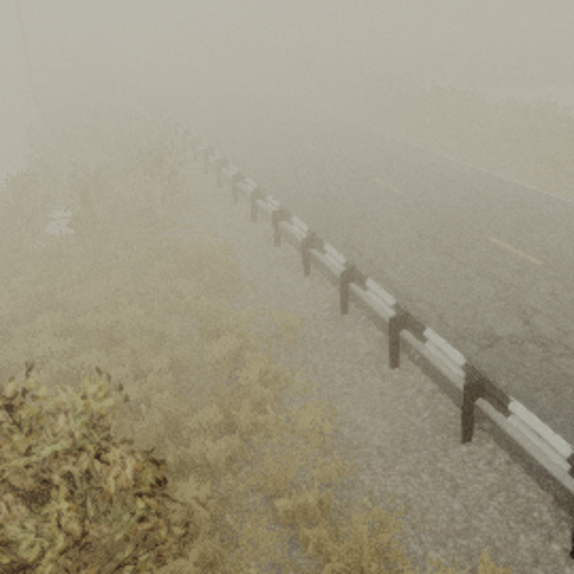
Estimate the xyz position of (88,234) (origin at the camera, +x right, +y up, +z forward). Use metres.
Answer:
(-4.76, 1.30, 16.12)

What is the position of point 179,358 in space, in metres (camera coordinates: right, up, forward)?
(-1.76, -1.12, 11.17)

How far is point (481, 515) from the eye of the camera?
7.75m

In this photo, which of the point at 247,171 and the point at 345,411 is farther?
the point at 247,171

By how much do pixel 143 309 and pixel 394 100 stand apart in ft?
73.3

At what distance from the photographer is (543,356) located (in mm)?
10363

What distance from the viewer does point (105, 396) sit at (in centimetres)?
649

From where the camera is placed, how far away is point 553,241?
578 inches

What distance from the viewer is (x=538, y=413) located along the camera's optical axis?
912 centimetres

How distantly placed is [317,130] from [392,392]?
19.6 metres

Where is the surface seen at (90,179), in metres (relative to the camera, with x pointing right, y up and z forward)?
(-5.30, 2.94, 18.02)

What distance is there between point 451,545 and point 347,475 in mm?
1508

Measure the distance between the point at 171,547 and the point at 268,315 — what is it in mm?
5750

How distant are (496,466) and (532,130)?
1976 centimetres

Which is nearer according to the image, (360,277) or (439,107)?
(360,277)

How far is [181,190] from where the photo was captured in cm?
2002

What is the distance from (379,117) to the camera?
30.6m

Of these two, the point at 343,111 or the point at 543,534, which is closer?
the point at 543,534

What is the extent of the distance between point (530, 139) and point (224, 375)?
18.6m

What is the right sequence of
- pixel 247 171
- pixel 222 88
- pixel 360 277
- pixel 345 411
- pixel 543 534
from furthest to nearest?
pixel 222 88, pixel 247 171, pixel 360 277, pixel 345 411, pixel 543 534

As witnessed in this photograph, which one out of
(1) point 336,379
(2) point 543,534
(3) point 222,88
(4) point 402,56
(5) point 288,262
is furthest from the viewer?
(4) point 402,56
